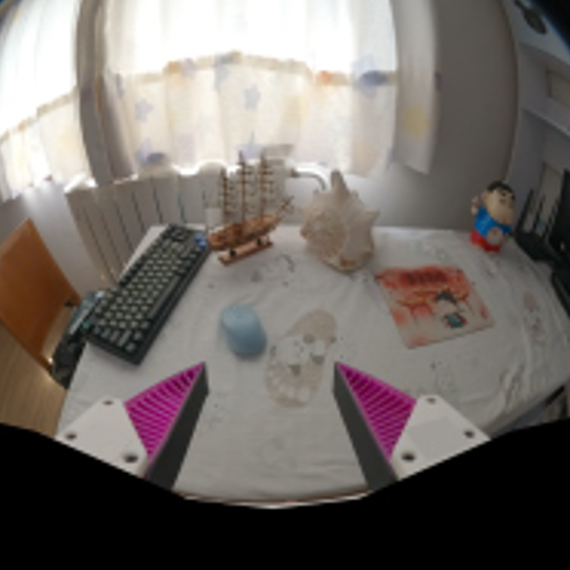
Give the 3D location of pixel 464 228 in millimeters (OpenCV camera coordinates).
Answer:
(779, -227, 948)

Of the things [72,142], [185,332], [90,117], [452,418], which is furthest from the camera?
[72,142]

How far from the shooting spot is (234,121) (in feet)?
2.008

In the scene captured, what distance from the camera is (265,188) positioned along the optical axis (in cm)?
50.7

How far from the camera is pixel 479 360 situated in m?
0.396

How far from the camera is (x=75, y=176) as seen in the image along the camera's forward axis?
69.5 centimetres

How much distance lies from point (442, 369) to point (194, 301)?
1.536 ft

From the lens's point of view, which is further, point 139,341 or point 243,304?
point 243,304

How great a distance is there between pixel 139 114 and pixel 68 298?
2.249 feet

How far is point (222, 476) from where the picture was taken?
0.269 metres

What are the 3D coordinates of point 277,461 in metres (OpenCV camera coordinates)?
(-0.007, 0.229, 0.292)

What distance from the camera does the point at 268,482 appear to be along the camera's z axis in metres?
0.268

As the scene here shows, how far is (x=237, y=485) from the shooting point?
10.28 inches

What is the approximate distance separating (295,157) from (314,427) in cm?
70.7

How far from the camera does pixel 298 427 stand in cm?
32.9

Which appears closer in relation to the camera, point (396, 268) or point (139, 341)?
point (139, 341)

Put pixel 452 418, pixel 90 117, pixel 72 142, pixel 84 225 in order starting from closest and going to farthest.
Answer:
pixel 452 418, pixel 90 117, pixel 72 142, pixel 84 225

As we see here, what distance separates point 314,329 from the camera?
1.489ft

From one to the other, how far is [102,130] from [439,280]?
96.3 centimetres

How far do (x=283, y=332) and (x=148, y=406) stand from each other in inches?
13.90

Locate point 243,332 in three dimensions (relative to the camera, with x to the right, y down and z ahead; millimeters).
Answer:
(-63, 73, 404)

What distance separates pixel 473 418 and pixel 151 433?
46.7 cm

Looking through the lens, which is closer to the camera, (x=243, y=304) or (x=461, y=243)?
(x=243, y=304)
